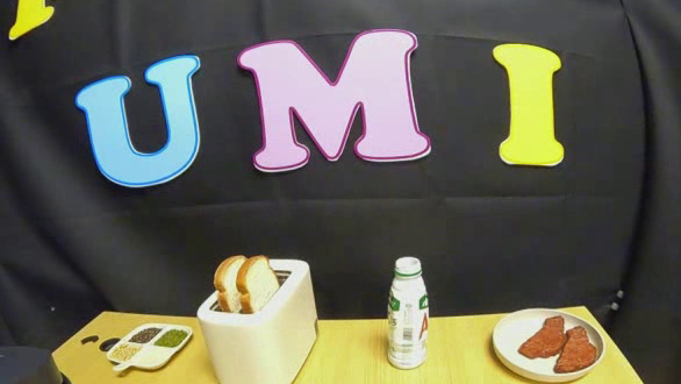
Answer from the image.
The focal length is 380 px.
What's the z-distance of the point at [384, 114] from the camera (mm)? Tell me briefly.
752 millimeters, roughly.
Along the viewing direction, how far away is the point at [122, 84] (mm)? Tell me briefly.
Depth: 713 millimeters.
Where along the depth axis is the point at [413, 292], counting from the camera (mm)? Tell me briefly.
Maybe 520 millimeters.
how far away is the point at [503, 11] from the point at [122, 84]
In mm, please. Tell me briefly.
Looks like 874 millimeters.
